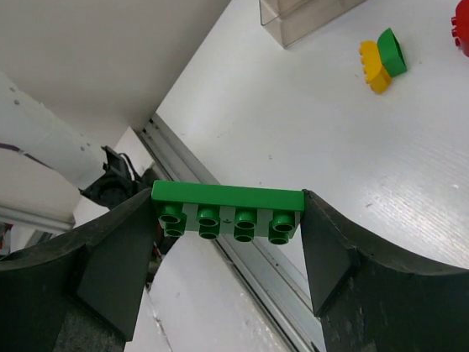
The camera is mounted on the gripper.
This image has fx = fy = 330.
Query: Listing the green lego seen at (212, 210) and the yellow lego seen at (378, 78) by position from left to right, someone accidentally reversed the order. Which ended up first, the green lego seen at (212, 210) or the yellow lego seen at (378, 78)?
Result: the yellow lego
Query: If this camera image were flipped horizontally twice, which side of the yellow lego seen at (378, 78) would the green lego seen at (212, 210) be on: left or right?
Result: left
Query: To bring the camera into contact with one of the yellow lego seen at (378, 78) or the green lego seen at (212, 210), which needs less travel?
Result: the green lego
